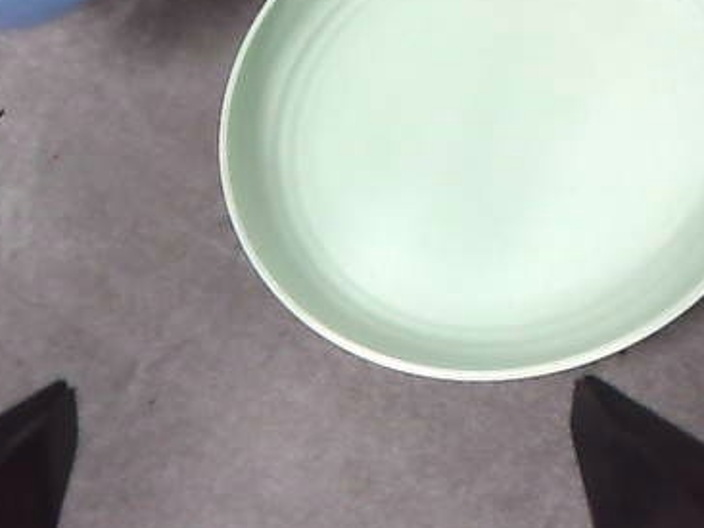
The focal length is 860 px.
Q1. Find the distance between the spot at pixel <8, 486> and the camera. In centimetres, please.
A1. Maybe 10 centimetres.

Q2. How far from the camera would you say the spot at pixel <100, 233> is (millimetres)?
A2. 363 millimetres.

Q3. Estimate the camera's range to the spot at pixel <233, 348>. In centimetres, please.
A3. 33 centimetres from the camera.

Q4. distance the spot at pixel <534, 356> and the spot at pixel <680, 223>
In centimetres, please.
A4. Approximately 7 centimetres.

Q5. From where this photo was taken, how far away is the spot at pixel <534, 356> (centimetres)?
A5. The spot at pixel <534, 356> sits about 28 centimetres away.

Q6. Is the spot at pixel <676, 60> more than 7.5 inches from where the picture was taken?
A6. yes

